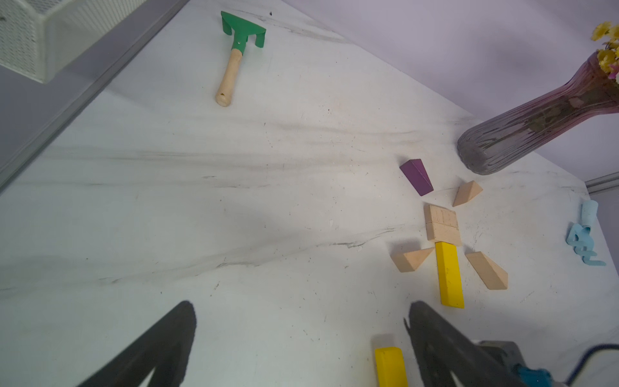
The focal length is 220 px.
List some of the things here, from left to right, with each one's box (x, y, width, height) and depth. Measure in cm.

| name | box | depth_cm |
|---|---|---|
| green toy rake | [216, 11, 50, 96] | 34.5 |
| yellow block | [375, 347, 33, 40] | 25.3 |
| wooden triangular block | [391, 247, 44, 25] | 30.4 |
| purple block | [400, 159, 34, 37] | 37.8 |
| wooden square block | [424, 204, 34, 25] | 36.9 |
| wooden square block | [426, 222, 36, 24] | 35.6 |
| yellow block | [436, 242, 29, 67] | 32.5 |
| wooden triangular block | [453, 181, 30, 26] | 40.7 |
| wooden triangular block | [466, 252, 42, 38] | 35.2 |

